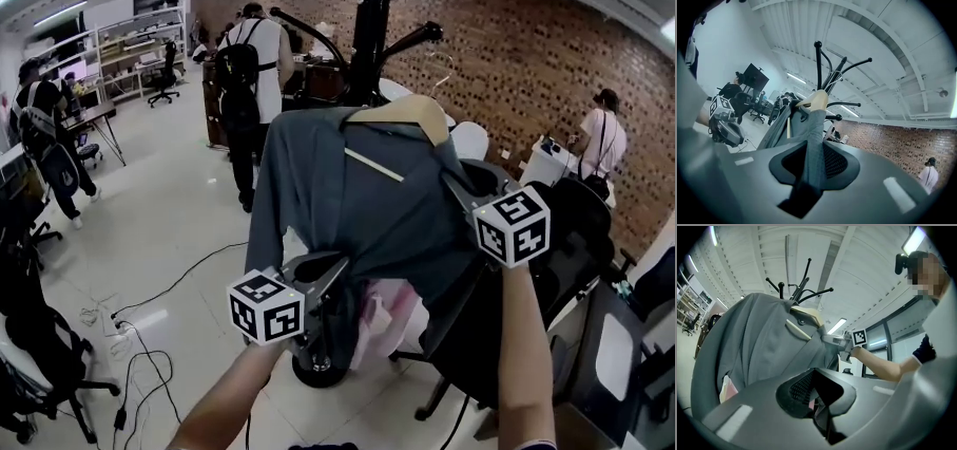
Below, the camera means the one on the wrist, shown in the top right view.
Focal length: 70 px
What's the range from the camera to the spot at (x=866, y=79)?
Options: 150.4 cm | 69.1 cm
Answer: 150.4 cm
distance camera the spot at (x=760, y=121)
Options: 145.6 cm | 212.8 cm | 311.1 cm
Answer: 212.8 cm
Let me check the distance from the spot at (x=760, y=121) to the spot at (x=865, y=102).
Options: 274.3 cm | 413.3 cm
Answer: 413.3 cm
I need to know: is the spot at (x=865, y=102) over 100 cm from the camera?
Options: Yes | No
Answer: Yes
